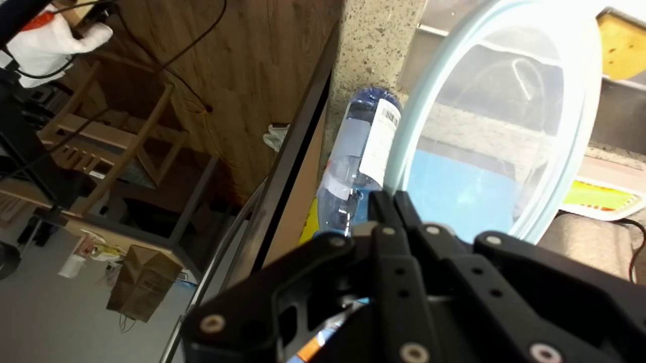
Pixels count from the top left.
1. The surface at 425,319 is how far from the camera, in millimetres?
Somewhere near 78 mm.
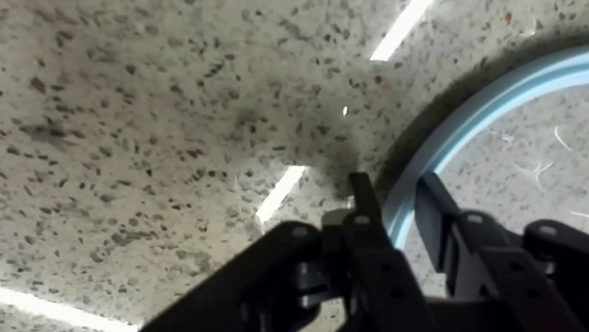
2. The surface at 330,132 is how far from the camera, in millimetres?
Somewhere near 164 mm.
